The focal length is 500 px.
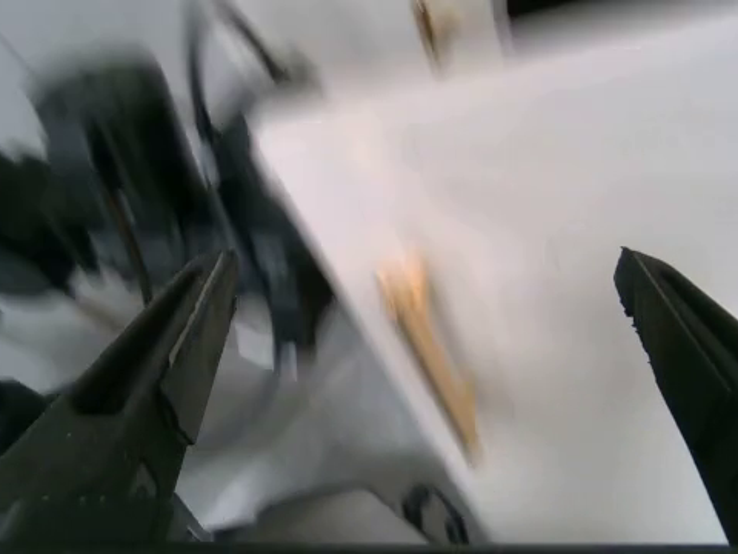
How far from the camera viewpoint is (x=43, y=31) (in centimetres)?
56.9

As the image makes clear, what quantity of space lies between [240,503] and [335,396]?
0.898 ft

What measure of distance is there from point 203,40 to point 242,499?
811 mm

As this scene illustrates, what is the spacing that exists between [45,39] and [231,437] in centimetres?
70.7

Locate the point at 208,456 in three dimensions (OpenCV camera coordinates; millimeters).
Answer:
(-301, 337, 956)

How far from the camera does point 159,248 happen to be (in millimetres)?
284

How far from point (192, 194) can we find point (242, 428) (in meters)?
0.80

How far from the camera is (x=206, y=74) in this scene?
677mm

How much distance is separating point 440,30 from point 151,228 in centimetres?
27.5

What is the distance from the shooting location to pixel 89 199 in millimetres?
265

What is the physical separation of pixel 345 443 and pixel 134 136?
2.599 ft

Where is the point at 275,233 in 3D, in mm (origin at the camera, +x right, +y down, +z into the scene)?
(-51, -24, 277)

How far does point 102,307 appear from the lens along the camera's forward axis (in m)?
0.75

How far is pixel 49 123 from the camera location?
0.24 m

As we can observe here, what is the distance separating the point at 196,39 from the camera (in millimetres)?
667

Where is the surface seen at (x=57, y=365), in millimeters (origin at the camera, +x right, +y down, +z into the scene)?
(-444, 126, 734)

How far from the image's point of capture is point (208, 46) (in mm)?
663

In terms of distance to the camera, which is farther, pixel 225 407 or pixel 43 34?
pixel 225 407

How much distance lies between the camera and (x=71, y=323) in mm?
728
